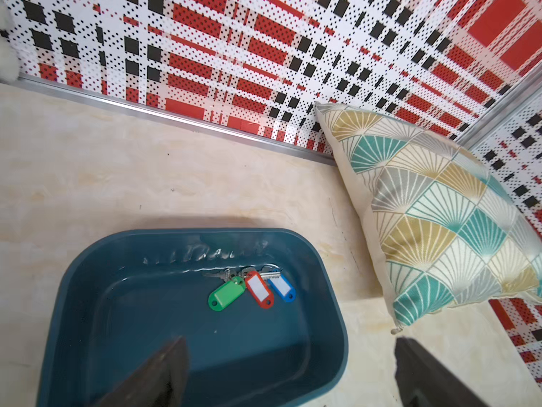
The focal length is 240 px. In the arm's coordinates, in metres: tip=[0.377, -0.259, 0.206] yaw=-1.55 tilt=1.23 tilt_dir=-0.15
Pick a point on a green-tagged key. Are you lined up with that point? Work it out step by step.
Green-tagged key: at (229, 292)
Where the gripper would land, going straight down: (199, 405)
Error right in the image ≈ 0.009 m
Error up in the image ≈ 0.104 m
Image right, in the arm's axes = (cos(yaw), sin(yaw)) = (cos(-1.55), sin(-1.55)) = (0.021, -1.000)
Image up, in the arm's axes = (-sin(yaw), cos(yaw)) = (1.000, 0.021)
Move = error right * image right + error up * image up = 0.009 * (0.021, -1.000) + 0.104 * (1.000, 0.021) = (0.104, -0.007) m
Goal = tip + move = (0.377, -0.259) + (0.104, -0.007) = (0.481, -0.266) m
Distance to move = sqrt(0.104^2 + (-0.007)^2) = 0.104 m
Lined up (within 0.02 m)? 0.104 >= 0.02, so no
